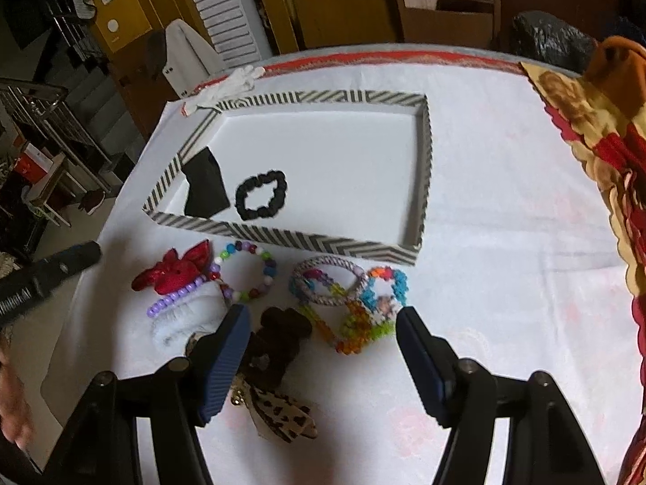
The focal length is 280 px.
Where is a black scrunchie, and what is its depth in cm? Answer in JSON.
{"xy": [277, 202], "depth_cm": 28.4}
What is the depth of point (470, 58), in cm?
41.2
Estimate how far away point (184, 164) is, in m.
0.332
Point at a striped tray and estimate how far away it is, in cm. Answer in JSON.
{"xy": [403, 253], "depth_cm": 21.3}
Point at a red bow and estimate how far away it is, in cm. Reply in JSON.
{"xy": [172, 273], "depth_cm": 22.9}
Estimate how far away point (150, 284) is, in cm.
25.6
